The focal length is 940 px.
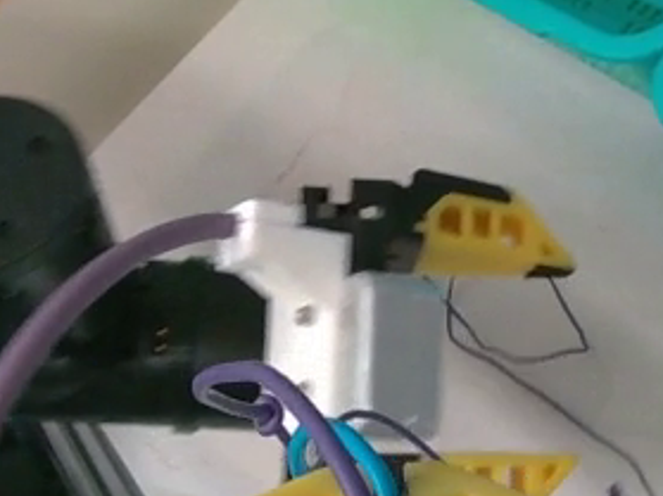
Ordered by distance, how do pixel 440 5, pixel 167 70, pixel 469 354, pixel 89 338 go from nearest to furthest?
pixel 89 338 → pixel 469 354 → pixel 440 5 → pixel 167 70

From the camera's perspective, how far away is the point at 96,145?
32.52 inches

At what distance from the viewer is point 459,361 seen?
0.490m

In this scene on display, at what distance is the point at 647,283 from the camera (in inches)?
17.91

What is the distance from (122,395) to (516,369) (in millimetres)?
232

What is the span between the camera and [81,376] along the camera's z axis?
0.295 metres

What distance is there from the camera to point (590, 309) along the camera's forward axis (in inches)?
18.31

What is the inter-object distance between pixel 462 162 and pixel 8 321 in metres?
0.355

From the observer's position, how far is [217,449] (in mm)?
548

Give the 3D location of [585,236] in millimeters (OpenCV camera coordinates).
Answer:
(135, -6, 488)

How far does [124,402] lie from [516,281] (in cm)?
25.4

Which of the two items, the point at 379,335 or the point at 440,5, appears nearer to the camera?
the point at 379,335

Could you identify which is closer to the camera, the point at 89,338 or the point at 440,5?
the point at 89,338

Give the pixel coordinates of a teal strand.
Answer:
[383, 485]

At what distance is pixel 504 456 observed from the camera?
0.308 m

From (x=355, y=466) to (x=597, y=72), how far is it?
0.492 m

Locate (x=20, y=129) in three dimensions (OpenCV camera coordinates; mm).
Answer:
(-84, -32, 255)

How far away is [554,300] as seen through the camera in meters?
0.478
